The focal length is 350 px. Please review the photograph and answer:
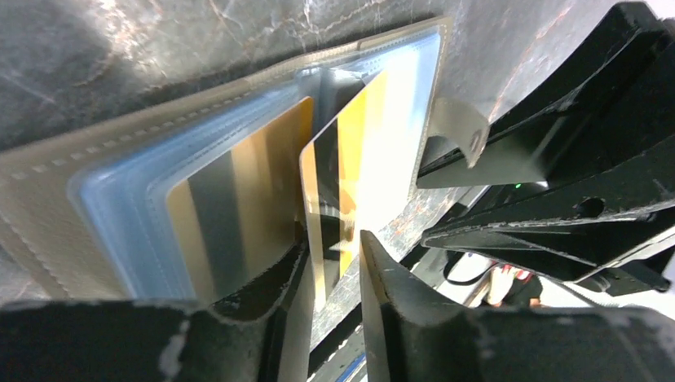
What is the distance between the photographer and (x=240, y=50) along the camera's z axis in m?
0.09

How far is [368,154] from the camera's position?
139 millimetres

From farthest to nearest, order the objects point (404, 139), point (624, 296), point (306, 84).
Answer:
1. point (624, 296)
2. point (404, 139)
3. point (306, 84)

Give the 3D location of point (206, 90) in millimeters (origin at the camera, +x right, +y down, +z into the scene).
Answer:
(-33, -25, 90)

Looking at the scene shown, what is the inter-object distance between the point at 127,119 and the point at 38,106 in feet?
0.05

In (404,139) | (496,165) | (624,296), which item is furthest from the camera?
(624,296)

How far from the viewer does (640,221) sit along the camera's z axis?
13.6 cm

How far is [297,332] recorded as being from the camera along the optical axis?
87mm

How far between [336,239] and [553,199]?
91 millimetres

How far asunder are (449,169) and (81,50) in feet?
0.56

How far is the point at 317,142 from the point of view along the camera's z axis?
10.9 cm

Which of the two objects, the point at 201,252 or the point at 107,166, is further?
the point at 201,252

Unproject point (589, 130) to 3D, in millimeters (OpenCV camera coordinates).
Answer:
(124, -30, 170)

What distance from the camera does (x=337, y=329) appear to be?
253 millimetres

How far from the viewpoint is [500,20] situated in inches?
7.58

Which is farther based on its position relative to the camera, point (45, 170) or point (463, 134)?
point (463, 134)

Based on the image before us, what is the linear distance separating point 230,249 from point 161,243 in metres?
0.02

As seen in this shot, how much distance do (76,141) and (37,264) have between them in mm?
30

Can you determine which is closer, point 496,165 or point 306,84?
point 306,84

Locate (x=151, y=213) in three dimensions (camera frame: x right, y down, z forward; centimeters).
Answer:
(-4.3, 0.5, 8.2)

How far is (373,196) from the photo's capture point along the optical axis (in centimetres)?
16.1

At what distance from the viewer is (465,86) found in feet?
0.66

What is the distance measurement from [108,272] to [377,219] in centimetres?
11.9
